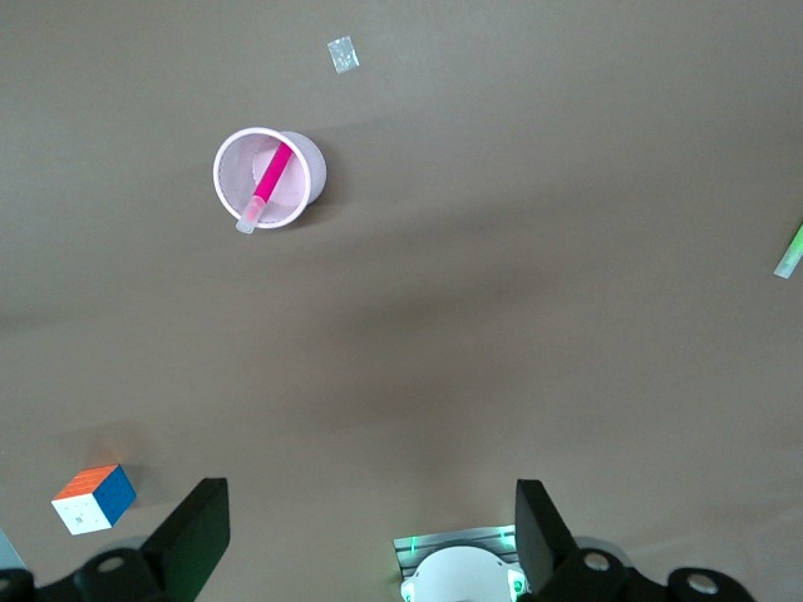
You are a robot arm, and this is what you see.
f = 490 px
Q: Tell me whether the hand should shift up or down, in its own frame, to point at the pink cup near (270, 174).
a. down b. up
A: b
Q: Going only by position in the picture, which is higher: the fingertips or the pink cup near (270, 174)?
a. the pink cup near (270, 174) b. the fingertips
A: a
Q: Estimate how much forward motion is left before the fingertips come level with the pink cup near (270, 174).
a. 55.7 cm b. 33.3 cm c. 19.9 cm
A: b
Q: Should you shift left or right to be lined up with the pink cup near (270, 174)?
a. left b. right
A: a
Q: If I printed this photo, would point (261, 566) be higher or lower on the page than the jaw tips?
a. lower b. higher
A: a
